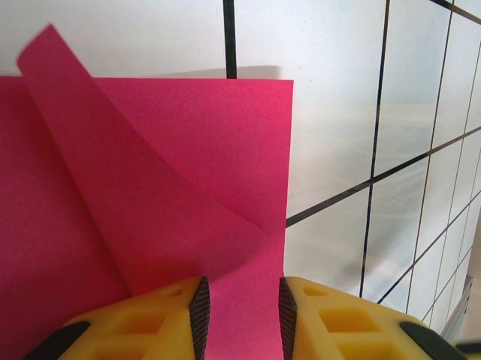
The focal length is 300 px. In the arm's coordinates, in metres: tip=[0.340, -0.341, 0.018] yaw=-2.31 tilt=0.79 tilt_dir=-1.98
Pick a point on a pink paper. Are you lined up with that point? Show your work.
Pink paper: at (188, 187)
Spot straight below the gripper: (229, 281)
Offset right in the picture ≈ -0.015 m
Offset up in the picture ≈ 0.035 m
Picture right, in the arm's axes = (cos(yaw), sin(yaw)) = (cos(-2.31), sin(-2.31)) = (-0.674, -0.739)
Picture up, in the arm's axes = (-sin(yaw), cos(yaw)) = (0.739, -0.674)
Move = offset right × picture right + offset up × picture up = -0.015 × (-0.674, -0.739) + 0.035 × (0.739, -0.674) = (0.036, -0.013) m
New position = tip + move = (0.340, -0.341) + (0.036, -0.013) = (0.376, -0.354) m
Length of the move = √(0.036² + (-0.013)²) = 0.038 m
Lined up (within 0.02 m)? 0.038 ≥ 0.02, so no
